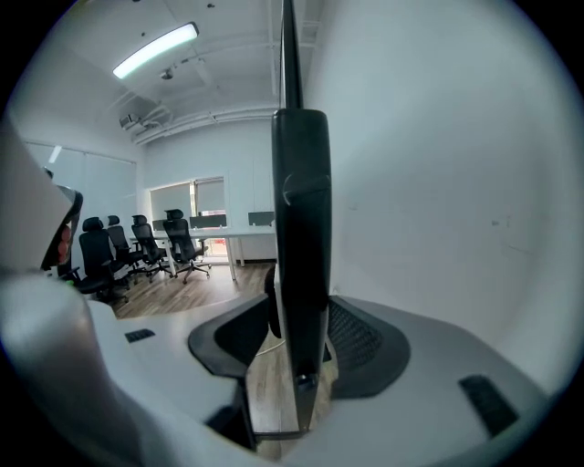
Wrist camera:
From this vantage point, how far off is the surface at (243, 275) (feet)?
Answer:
7.2 ft from the camera.
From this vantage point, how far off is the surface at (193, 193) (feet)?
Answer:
8.0 ft from the camera.
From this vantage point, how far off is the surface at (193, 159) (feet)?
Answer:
7.1 ft from the camera.
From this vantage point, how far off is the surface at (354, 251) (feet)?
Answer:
2.8 ft from the camera.
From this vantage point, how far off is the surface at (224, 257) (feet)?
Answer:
8.8 ft from the camera.
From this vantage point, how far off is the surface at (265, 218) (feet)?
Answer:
8.0 ft from the camera.
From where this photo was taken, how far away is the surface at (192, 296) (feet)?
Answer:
Maybe 4.9 ft.
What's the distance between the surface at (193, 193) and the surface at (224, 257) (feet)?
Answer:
Somewhere around 4.9 ft.
